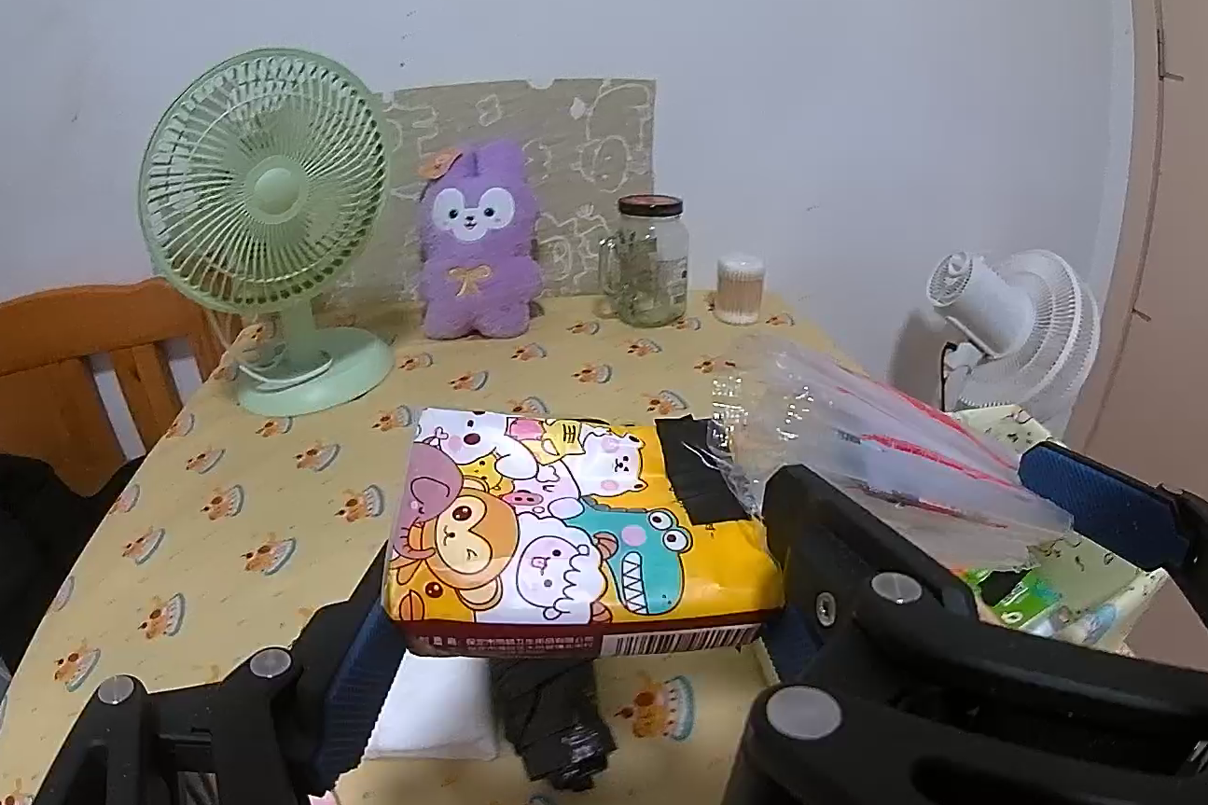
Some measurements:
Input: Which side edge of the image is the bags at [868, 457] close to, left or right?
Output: right
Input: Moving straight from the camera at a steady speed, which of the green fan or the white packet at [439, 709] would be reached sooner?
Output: the white packet
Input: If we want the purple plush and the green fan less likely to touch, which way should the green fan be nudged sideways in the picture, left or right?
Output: left
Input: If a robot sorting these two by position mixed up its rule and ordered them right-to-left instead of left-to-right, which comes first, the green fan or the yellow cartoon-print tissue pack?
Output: the yellow cartoon-print tissue pack
